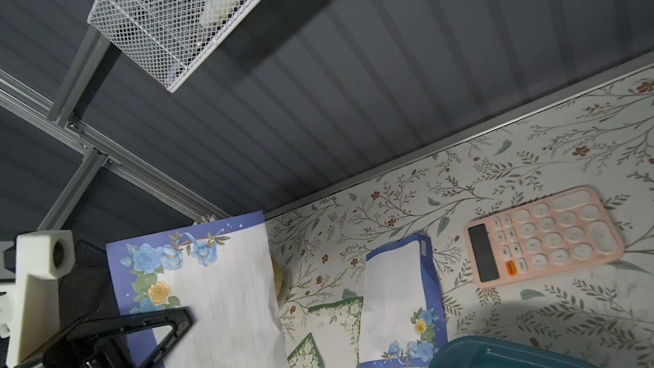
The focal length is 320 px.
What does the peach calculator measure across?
Around 0.084 m.
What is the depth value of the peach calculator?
Around 0.346 m.
